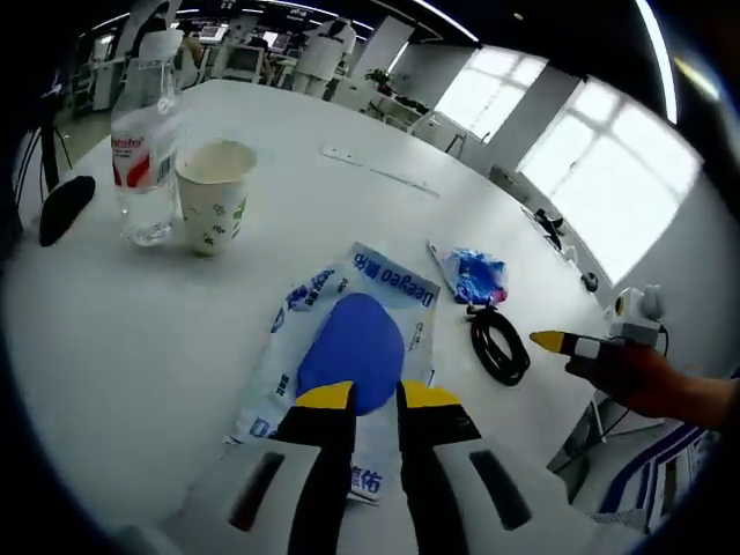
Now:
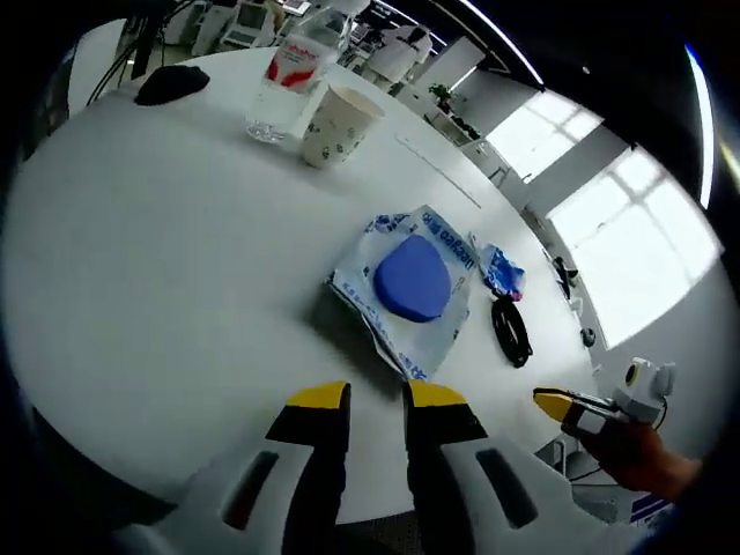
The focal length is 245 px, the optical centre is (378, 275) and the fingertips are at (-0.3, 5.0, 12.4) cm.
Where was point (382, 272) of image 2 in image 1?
[307, 369]
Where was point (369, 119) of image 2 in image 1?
[234, 186]
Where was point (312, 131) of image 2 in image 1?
[184, 219]
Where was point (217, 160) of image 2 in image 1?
[109, 293]
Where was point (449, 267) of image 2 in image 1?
[398, 319]
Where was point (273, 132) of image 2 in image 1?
[154, 232]
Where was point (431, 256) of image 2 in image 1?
[374, 311]
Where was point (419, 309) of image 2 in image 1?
[364, 397]
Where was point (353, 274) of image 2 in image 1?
[265, 403]
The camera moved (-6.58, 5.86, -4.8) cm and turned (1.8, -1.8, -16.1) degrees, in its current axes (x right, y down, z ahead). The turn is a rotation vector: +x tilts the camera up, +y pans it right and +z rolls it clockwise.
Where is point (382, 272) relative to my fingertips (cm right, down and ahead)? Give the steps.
Match in image 1: (307, 369)
Lens distortion: too large to triangulate
Depth by eye ≈ 19.3 cm
Right of the camera = (x − centre x) × depth ÷ focal length = (382 − 378) × 19.3 ÷ 245 = 0.3 cm
Down from the camera = (y − centre y) × depth ÷ focal length = (272 − 275) × 19.3 ÷ 245 = -0.2 cm
From the fingertips = (right, down, depth) − fingertips = (0.3, -0.2, 19.3) − (-0.3, 5.0, 12.4) = (0.6, -5.2, 6.9) cm
Is that point where the fingertips would close? no
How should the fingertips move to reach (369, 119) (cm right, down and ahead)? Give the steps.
Match in image 1: (234, 186)
Lens distortion: too large to triangulate
Depth by eye ≈ 18.6 cm
Right of the camera ≈ -0.8 cm
Down from the camera ≈ -13.9 cm
From the fingertips = (right, down, depth) − fingertips = (-0.8, -13.9, 18.6) − (-0.3, 5.0, 12.4) = (-0.5, -18.9, 6.2) cm
Is that point where the fingertips would close? no
